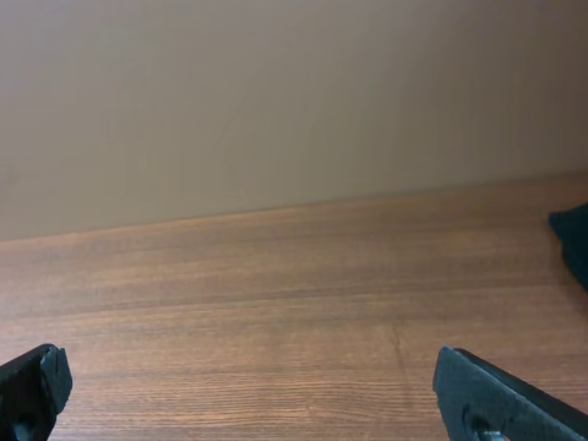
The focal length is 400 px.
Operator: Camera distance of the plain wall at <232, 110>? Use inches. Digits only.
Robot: 21.9
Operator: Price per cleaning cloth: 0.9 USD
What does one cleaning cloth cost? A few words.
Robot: 0.9 USD
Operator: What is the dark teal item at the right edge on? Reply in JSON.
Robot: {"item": "dark teal item", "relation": "on", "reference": "brown surface"}
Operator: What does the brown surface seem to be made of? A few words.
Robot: Wood or wood-look planks
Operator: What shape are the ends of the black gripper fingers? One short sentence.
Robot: The ends of the gripper fingers are rounded.
